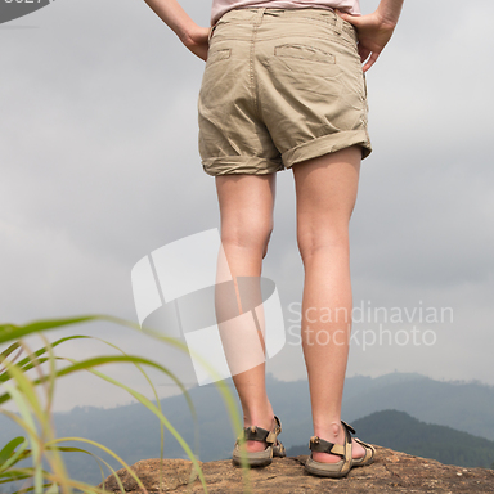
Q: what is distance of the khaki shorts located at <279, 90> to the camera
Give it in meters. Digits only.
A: 1.426
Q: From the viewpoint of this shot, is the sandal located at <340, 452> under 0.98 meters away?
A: No
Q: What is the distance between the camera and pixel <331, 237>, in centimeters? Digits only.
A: 142.1
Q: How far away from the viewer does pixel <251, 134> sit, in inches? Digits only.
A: 57.8
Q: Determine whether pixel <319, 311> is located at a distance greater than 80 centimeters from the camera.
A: Yes
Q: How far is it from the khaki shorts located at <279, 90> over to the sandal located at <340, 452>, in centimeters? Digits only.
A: 72.8
